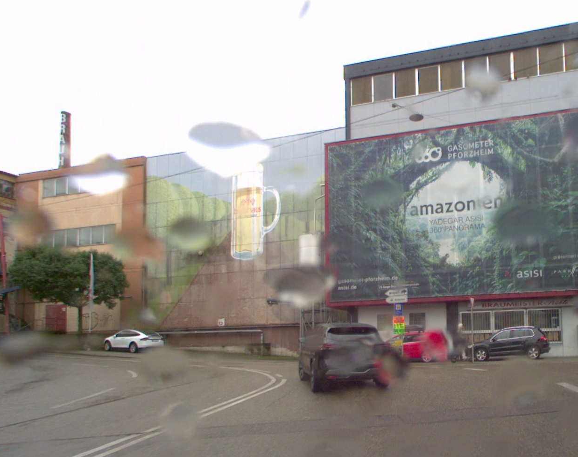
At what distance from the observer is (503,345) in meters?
20.5

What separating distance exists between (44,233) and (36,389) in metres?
41.4

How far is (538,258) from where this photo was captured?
22.0m

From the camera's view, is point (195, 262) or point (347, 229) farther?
point (195, 262)

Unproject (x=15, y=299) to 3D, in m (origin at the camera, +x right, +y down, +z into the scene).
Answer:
(-25.77, 7.38, 51.73)

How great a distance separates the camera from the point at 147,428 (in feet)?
24.1

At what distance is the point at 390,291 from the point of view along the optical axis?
72.6 feet

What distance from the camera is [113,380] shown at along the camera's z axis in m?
15.3

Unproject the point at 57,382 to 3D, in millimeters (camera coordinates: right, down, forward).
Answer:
(-6761, 4690, 15128)

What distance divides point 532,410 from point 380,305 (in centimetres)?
2038

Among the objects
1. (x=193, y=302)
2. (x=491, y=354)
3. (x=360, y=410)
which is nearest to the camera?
(x=360, y=410)

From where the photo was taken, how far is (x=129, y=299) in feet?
149

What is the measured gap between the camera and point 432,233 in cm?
2514

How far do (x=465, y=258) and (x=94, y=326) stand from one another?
36.2 m

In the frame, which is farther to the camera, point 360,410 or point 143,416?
point 143,416

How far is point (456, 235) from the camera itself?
80.2ft

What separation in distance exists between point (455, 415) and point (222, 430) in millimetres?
3594

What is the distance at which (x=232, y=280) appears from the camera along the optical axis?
41.2 meters

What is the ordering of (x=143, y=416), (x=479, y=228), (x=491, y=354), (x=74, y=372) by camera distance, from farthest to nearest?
(x=479, y=228)
(x=491, y=354)
(x=74, y=372)
(x=143, y=416)

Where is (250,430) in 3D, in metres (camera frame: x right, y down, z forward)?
(-0.56, 2.90, 6.59)

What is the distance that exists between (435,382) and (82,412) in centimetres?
764

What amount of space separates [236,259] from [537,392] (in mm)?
34512

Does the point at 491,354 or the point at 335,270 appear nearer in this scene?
the point at 491,354
